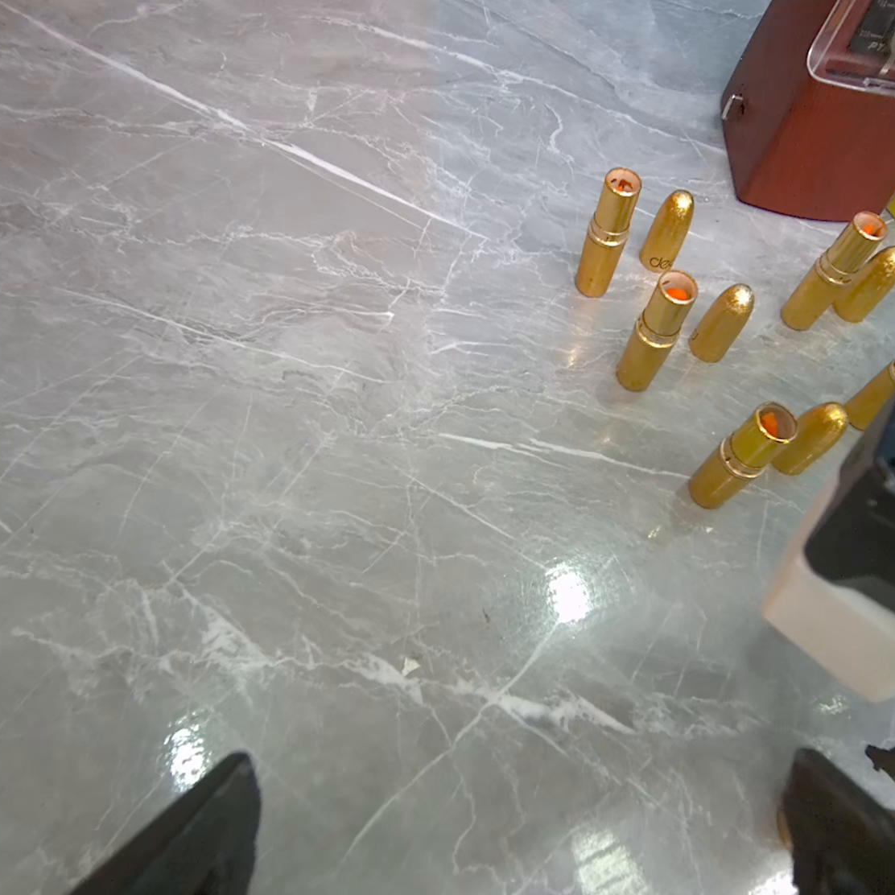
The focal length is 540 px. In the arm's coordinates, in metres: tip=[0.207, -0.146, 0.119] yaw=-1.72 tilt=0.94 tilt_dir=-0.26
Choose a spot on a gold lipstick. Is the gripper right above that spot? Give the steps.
Gold lipstick: pixel (620, 189)
Where the gripper would land: (481, 770)
Offset right in the image ≈ 0.049 m
Offset up in the image ≈ 0.216 m
Image right, in the arm's axes = (cos(yaw), sin(yaw)) = (cos(-1.72), sin(-1.72)) = (-0.149, -0.989)
Image up, in the arm's axes = (-sin(yaw), cos(yaw)) = (0.989, -0.149)
Move = offset right × image right + offset up × image up = 0.049 × (-0.149, -0.989) + 0.216 × (0.989, -0.149) = (0.206, -0.081) m
Target = tip + move = (0.207, -0.146) + (0.206, -0.081) = (0.413, -0.227) m
Length of the move = √(0.206² + (-0.081)²) = 0.221 m
Lined up (within 0.02 m)? 0.221 ≥ 0.02, so no
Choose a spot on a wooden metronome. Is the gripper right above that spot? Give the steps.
Wooden metronome: pixel (829, 112)
Where the gripper would land: (481, 770)
Offset right in the image ≈ 0.167 m
Offset up in the image ≈ 0.286 m
Image right, in the arm's axes = (cos(yaw), sin(yaw)) = (cos(-1.72), sin(-1.72)) = (-0.149, -0.989)
Image up, in the arm's axes = (-sin(yaw), cos(yaw)) = (0.989, -0.149)
Move = offset right × image right + offset up × image up = 0.167 × (-0.149, -0.989) + 0.286 × (0.989, -0.149) = (0.258, -0.208) m
Target = tip + move = (0.207, -0.146) + (0.258, -0.208) = (0.465, -0.354) m
Length of the move = √(0.258² + (-0.208)²) = 0.331 m
Lined up (within 0.02 m)? 0.331 ≥ 0.02, so no
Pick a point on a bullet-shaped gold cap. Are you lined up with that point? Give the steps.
Bullet-shaped gold cap: pixel (722, 323)
Where the gripper would land: (481, 770)
Offset right in the image ≈ 0.105 m
Offset up in the image ≈ 0.176 m
Image right, in the arm's axes = (cos(yaw), sin(yaw)) = (cos(-1.72), sin(-1.72)) = (-0.149, -0.989)
Image up, in the arm's axes = (-sin(yaw), cos(yaw)) = (0.989, -0.149)
Move = offset right × image right + offset up × image up = 0.105 × (-0.149, -0.989) + 0.176 × (0.989, -0.149) = (0.158, -0.130) m
Target = tip + move = (0.207, -0.146) + (0.158, -0.130) = (0.365, -0.276) m
Length of the move = √(0.158² + (-0.130)²) = 0.205 m
Lined up (within 0.02 m)? 0.205 ≥ 0.02, so no
